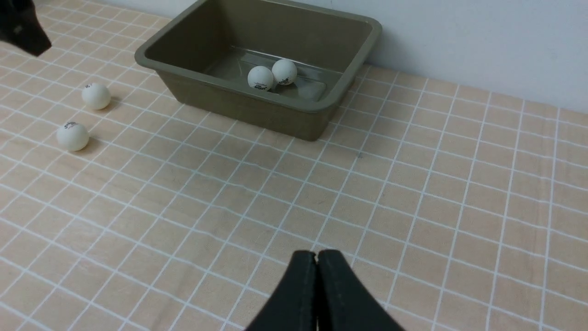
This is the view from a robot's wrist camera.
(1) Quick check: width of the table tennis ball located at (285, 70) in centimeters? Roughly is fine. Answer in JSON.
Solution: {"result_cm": 4}
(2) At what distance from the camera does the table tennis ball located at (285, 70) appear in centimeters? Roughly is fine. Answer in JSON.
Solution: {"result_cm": 64}
